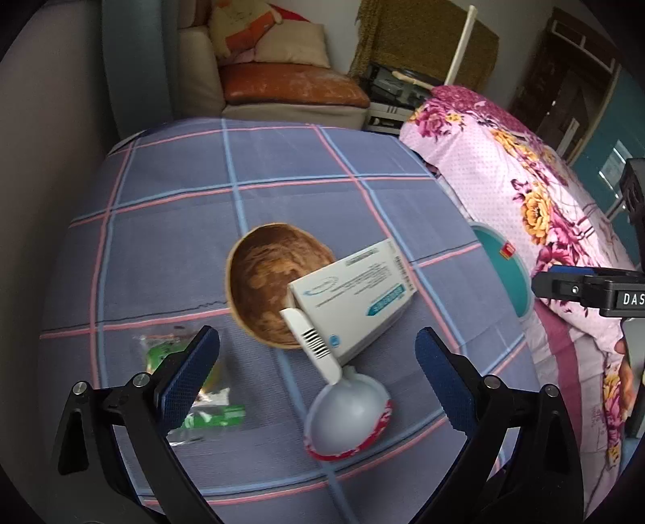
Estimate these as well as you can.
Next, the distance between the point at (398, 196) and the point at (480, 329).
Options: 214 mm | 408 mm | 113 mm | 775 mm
214 mm
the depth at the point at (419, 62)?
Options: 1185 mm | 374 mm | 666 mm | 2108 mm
1185 mm
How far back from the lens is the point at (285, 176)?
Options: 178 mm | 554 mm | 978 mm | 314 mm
314 mm
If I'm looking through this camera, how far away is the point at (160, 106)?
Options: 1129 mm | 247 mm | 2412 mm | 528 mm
528 mm
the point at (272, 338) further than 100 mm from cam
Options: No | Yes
Yes
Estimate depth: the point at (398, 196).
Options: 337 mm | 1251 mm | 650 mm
337 mm
